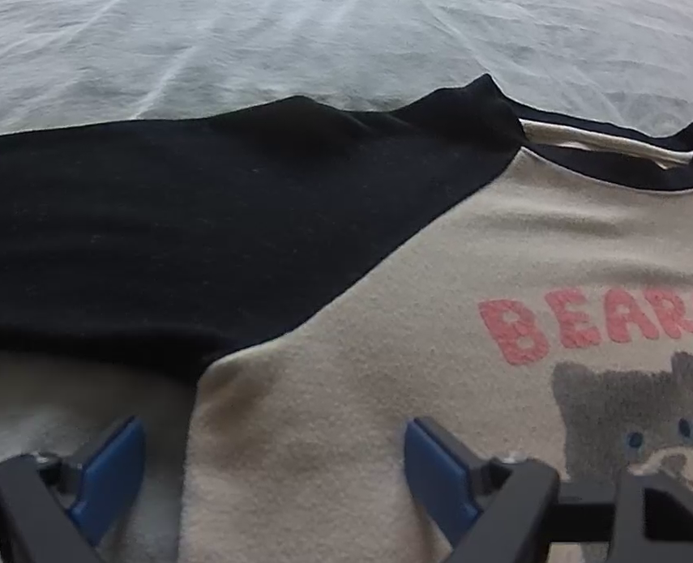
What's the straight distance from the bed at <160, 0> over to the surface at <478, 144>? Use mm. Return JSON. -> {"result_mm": 288}
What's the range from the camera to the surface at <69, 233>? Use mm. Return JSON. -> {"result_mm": 208}
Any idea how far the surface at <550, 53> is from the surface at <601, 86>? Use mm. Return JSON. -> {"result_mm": 53}
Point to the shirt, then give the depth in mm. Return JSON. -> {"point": [362, 283], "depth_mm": 205}
